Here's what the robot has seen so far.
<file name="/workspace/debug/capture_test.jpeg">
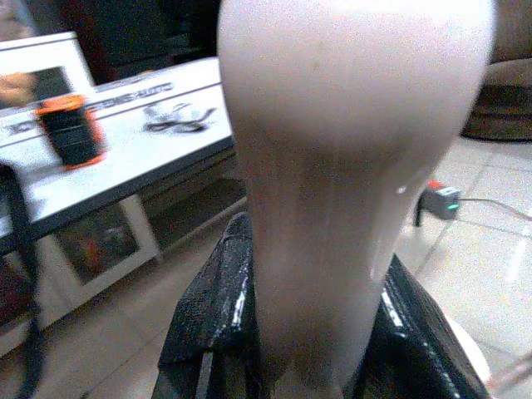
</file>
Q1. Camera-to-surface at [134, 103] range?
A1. Approx. 760 millimetres

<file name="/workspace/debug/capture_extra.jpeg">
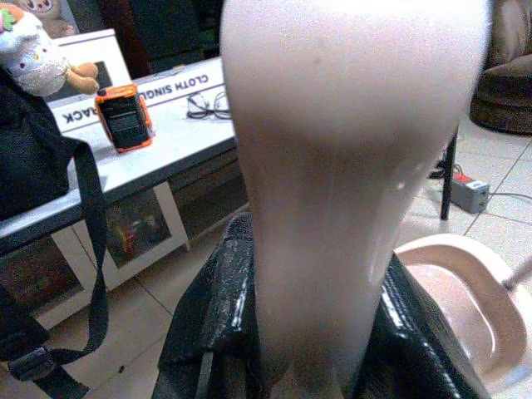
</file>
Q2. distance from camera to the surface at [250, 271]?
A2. Approx. 62 millimetres

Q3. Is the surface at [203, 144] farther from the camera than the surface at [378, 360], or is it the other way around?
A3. The surface at [203, 144]

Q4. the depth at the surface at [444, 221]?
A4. Approx. 1282 millimetres

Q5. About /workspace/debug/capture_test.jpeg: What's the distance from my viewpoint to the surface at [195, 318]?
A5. Approx. 62 millimetres

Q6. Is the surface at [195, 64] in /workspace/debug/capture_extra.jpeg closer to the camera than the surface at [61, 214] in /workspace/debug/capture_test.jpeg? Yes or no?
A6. No

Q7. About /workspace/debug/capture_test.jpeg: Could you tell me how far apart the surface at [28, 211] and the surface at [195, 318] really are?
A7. Approx. 399 millimetres

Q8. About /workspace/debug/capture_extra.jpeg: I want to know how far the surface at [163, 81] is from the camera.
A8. Approx. 793 millimetres

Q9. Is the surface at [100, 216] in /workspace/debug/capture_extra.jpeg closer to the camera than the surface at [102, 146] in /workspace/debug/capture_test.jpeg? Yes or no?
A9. Yes

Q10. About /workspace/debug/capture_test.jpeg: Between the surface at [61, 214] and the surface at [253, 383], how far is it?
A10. Approx. 384 millimetres

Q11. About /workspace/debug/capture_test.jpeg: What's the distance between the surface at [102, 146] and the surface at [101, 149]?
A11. Approx. 11 millimetres

